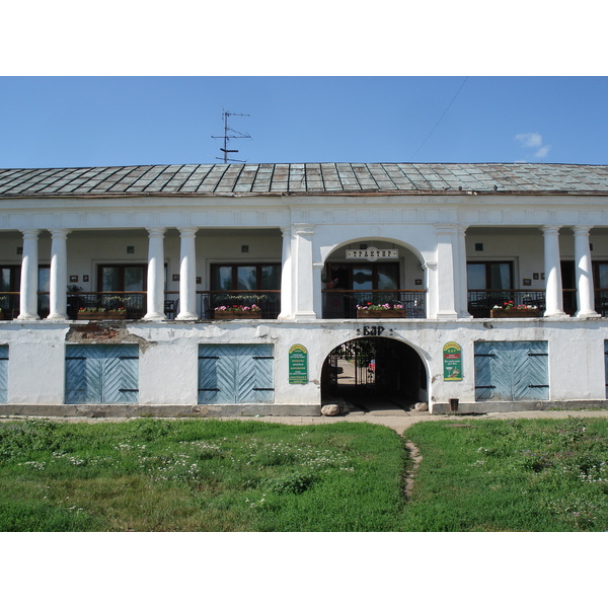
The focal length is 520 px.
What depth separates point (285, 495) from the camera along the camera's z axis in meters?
7.32

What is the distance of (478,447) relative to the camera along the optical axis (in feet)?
33.1

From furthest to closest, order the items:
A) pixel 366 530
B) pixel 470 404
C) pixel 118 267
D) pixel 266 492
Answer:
pixel 118 267 > pixel 470 404 > pixel 266 492 > pixel 366 530

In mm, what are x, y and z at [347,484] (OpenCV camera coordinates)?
(643, 2702, 7727)

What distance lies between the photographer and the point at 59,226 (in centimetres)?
1606

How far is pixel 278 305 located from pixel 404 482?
32.2 feet

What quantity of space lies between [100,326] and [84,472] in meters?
7.69

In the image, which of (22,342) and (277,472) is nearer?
(277,472)

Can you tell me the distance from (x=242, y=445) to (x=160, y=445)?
67.1 inches

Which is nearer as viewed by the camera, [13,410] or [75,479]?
[75,479]

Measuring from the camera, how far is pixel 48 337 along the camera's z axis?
1560 centimetres

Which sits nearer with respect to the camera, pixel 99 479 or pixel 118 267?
pixel 99 479

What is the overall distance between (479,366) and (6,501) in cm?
1258

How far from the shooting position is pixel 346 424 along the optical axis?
1318 cm

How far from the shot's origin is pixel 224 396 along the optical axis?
15.4m

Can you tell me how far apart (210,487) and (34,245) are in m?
11.8

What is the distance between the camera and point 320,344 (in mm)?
15188

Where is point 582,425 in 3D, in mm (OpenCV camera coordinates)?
(6251, 2721, 11625)

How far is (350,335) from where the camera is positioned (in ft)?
49.8

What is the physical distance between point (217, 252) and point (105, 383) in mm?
5733

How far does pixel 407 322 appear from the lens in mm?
15344

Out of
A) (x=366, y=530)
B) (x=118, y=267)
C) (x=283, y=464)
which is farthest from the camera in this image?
(x=118, y=267)

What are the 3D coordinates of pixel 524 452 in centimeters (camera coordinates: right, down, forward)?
(389, 262, 914)
